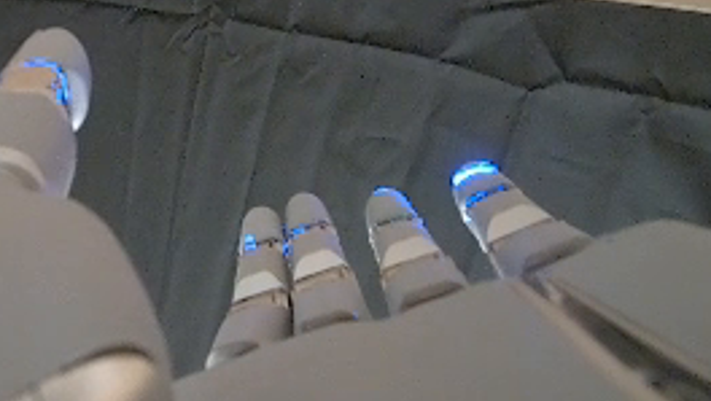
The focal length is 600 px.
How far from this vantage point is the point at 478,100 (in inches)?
29.61

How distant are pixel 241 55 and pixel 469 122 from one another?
0.956 feet

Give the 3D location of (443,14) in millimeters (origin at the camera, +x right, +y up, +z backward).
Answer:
(91, 198, -744)

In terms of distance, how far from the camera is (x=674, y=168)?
72.9 centimetres

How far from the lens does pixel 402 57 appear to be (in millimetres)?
759

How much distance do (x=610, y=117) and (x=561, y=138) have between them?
1.83 inches

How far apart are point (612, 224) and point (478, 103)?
17.6 cm

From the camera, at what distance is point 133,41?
0.817m

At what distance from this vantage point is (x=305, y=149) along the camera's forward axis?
79.8 centimetres

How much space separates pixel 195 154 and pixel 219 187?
0.055 m

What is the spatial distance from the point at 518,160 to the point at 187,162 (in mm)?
416

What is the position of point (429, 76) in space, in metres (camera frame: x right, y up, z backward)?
(0.077, 0.135, -0.757)

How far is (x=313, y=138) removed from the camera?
79.4cm

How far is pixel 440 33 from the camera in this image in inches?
29.43

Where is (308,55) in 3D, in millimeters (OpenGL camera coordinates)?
(-64, 171, -777)

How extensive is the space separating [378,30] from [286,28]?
0.114 metres

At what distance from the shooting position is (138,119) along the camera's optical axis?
83.7cm

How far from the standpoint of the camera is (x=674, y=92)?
2.359ft
